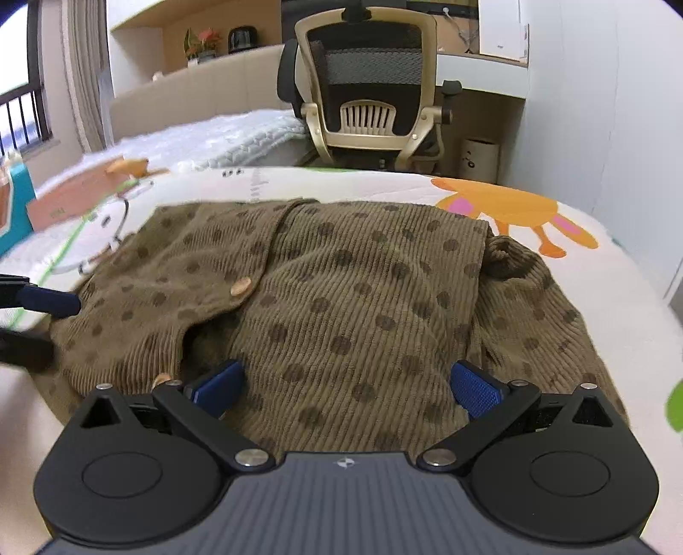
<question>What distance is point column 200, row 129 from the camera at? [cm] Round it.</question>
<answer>Around 107 cm</answer>
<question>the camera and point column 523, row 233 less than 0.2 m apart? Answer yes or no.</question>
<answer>No</answer>
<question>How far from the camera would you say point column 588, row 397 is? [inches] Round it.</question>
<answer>Around 3 in</answer>
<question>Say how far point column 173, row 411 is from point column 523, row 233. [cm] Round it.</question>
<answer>Around 29 cm</answer>
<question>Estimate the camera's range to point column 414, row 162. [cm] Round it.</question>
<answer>Around 104 cm</answer>
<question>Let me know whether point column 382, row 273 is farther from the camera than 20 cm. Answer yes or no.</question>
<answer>No</answer>
